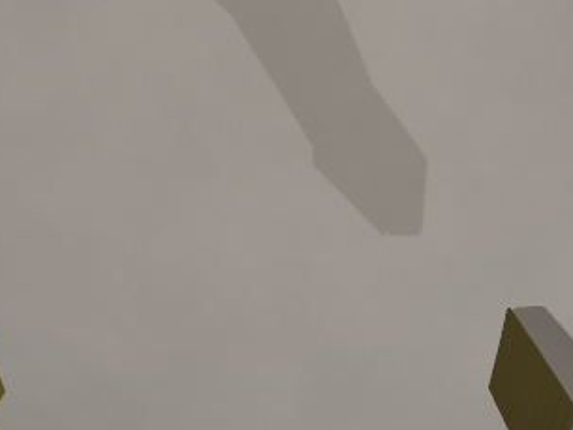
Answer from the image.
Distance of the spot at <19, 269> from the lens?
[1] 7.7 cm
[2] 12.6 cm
[2] 12.6 cm
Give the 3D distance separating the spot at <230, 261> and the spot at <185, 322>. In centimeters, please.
2.1 cm
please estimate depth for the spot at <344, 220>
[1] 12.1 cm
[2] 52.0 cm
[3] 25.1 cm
[1] 12.1 cm
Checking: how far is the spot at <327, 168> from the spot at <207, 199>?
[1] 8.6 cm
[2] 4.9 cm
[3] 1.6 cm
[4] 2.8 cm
[4] 2.8 cm
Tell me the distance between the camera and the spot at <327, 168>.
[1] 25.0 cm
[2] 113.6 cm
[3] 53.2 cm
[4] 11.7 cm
[4] 11.7 cm
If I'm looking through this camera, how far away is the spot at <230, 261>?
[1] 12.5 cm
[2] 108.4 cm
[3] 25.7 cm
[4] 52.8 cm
[1] 12.5 cm
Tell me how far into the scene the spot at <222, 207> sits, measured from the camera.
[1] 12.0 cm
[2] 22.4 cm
[1] 12.0 cm
